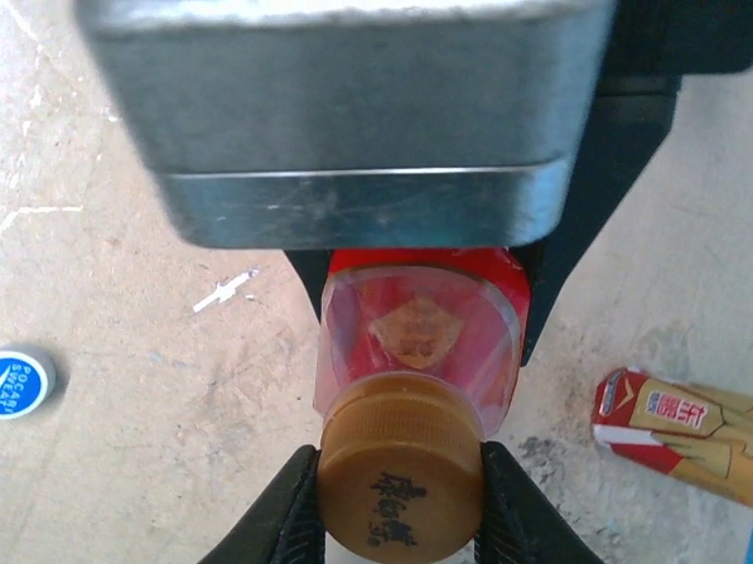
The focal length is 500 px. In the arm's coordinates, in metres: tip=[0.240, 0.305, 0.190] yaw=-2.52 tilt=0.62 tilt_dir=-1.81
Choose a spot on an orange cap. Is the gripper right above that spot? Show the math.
Orange cap: at (400, 486)
Where the gripper would land: (401, 468)
Gap right in the image ≈ -0.008 m
Gap up in the image ≈ 0.003 m
Image right, in the arm's axes = (cos(yaw), sin(yaw)) = (cos(-2.52), sin(-2.52)) = (-0.813, -0.582)
Image up, in the arm's axes = (-sin(yaw), cos(yaw)) = (0.582, -0.813)
Move = gap right × image right + gap up × image up = -0.008 × (-0.813, -0.582) + 0.003 × (0.582, -0.813) = (0.008, 0.002) m
Goal = tip + move = (0.240, 0.305) + (0.008, 0.002) = (0.248, 0.307) m
Length of the move = √(0.008² + 0.002²) = 0.008 m
Lined up (within 0.02 m)? 0.008 < 0.02, so yes
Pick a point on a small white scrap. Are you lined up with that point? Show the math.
Small white scrap: at (223, 293)
Where the gripper would land: (401, 468)
Gap right in the image ≈ -0.006 m
Gap up in the image ≈ 0.021 m
Image right, in the arm's axes = (cos(yaw), sin(yaw)) = (cos(-2.52), sin(-2.52)) = (-0.813, -0.582)
Image up, in the arm's axes = (-sin(yaw), cos(yaw)) = (0.582, -0.813)
Move = gap right × image right + gap up × image up = -0.006 × (-0.813, -0.582) + 0.021 × (0.582, -0.813) = (0.017, -0.014) m
Goal = tip + move = (0.240, 0.305) + (0.017, -0.014) = (0.257, 0.291) m
Length of the move = √(0.017² + (-0.014)²) = 0.022 m
Lined up (within 0.02 m)? 0.022 ≥ 0.02, so no
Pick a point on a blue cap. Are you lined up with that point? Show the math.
Blue cap: at (13, 381)
Where the gripper would land: (401, 468)
Gap right in the image ≈ -0.094 m
Gap up in the image ≈ -0.010 m (as if seen from straight overhead; perspective puts the point's pixel above the landing spot)
Image right, in the arm's axes = (cos(yaw), sin(yaw)) = (cos(-2.52), sin(-2.52)) = (-0.813, -0.582)
Image up, in the arm's axes = (-sin(yaw), cos(yaw)) = (0.582, -0.813)
Move = gap right × image right + gap up × image up = -0.094 × (-0.813, -0.582) + (-0.010) × (0.582, -0.813) = (0.071, 0.063) m
Goal = tip + move = (0.240, 0.305) + (0.071, 0.063) = (0.311, 0.368) m
Length of the move = √(0.071² + 0.063²) = 0.095 m
Lined up (within 0.02 m)? 0.095 ≥ 0.02, so no
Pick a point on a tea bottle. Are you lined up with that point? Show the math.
Tea bottle: at (709, 435)
Where the gripper would land: (401, 468)
Gap right in the image ≈ 0.258 m
Gap up in the image ≈ -0.073 m (as if seen from straight overhead; perspective puts the point's pixel above the landing spot)
Image right, in the arm's axes = (cos(yaw), sin(yaw)) = (cos(-2.52), sin(-2.52)) = (-0.813, -0.582)
Image up, in the arm's axes = (-sin(yaw), cos(yaw)) = (0.582, -0.813)
Move = gap right × image right + gap up × image up = 0.258 × (-0.813, -0.582) + (-0.073) × (0.582, -0.813) = (-0.252, -0.091) m
Goal = tip + move = (0.240, 0.305) + (-0.252, -0.091) = (-0.012, 0.214) m
Length of the move = √((-0.252)² + (-0.091)²) = 0.268 m
Lined up (within 0.02 m)? 0.268 ≥ 0.02, so no
